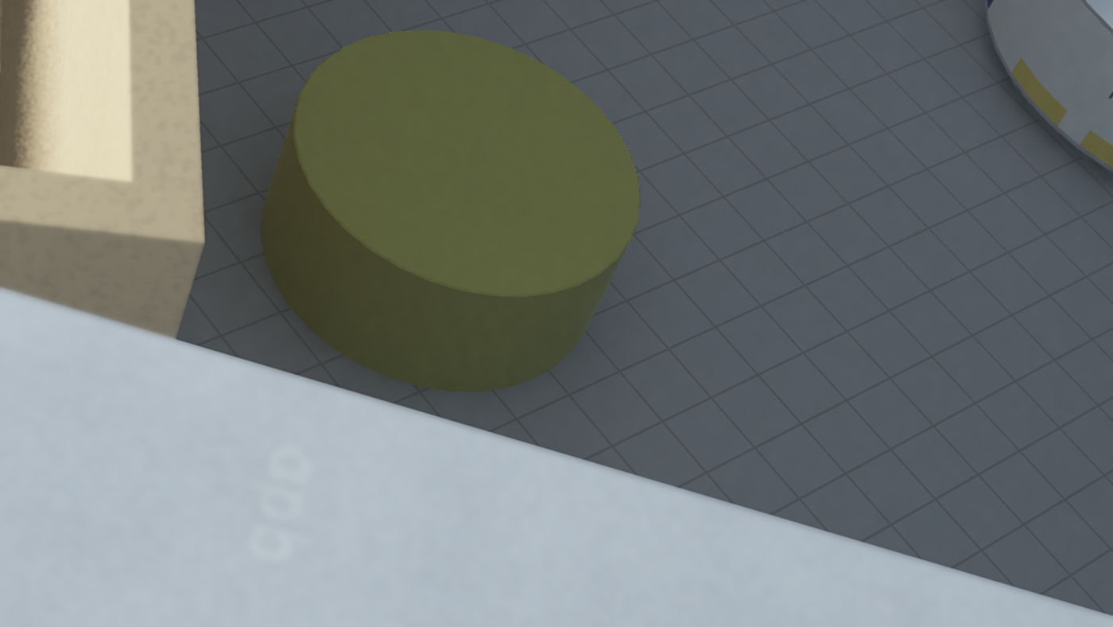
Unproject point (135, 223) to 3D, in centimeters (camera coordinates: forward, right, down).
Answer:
(22.1, -4.0, -0.9)

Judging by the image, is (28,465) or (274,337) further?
(274,337)

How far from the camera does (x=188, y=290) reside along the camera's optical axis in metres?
0.23

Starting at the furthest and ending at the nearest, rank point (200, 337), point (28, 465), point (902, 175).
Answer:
1. point (902, 175)
2. point (200, 337)
3. point (28, 465)

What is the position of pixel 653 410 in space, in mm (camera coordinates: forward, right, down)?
(392, 17, 17)

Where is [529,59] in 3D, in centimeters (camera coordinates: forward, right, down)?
(40.1, -0.5, -4.4)

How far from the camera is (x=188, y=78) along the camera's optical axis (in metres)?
0.24

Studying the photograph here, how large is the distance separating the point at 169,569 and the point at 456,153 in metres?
0.23

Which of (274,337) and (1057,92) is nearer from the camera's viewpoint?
(274,337)

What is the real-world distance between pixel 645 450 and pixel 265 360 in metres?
0.07

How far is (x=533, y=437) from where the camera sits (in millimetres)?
380

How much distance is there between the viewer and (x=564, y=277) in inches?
14.56

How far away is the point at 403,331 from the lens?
370mm

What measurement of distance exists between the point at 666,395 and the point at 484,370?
3.6 cm

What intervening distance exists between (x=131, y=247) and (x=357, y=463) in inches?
2.59

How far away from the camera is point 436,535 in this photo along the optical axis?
162mm

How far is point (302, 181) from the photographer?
1.208 feet

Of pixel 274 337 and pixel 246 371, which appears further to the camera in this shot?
pixel 274 337

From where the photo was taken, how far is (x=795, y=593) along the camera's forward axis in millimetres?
169

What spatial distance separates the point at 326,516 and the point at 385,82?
23.2 cm

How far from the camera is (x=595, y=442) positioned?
1.259 ft

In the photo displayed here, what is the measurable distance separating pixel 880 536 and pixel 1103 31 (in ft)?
0.41

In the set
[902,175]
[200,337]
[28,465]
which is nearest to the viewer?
[28,465]
